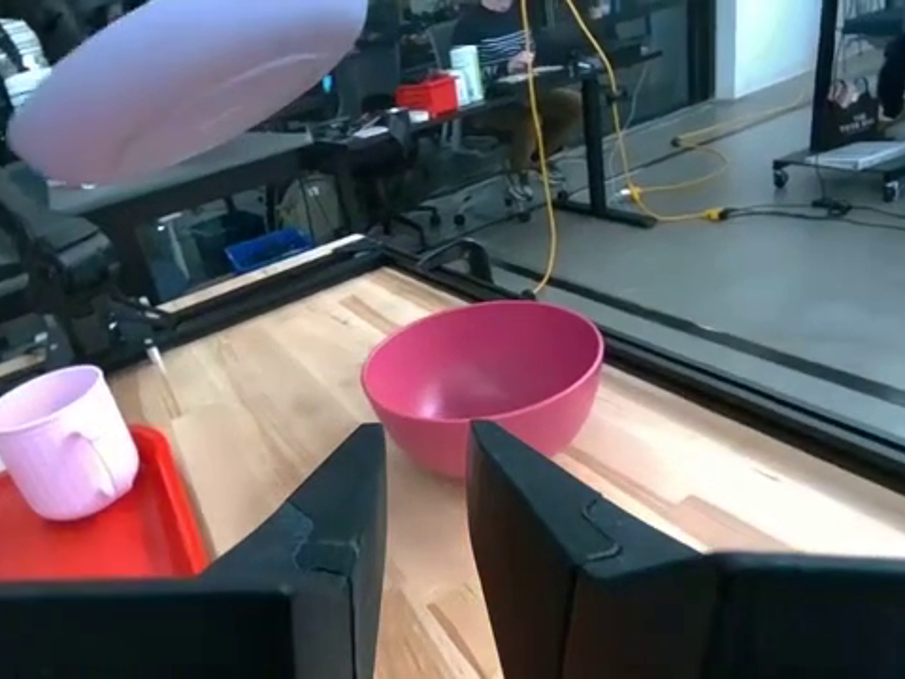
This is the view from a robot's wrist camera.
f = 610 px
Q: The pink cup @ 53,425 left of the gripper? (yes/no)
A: yes
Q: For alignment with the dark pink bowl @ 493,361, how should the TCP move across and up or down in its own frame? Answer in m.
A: 0.081 metres to the right, then 0.113 metres down
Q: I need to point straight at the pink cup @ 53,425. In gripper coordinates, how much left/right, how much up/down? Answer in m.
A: 0.218 metres to the left, then 0.138 metres down
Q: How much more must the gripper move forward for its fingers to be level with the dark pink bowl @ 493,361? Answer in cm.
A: approx. 31.4 centimetres
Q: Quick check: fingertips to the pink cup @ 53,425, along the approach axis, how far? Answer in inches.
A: approx. 10.3 inches
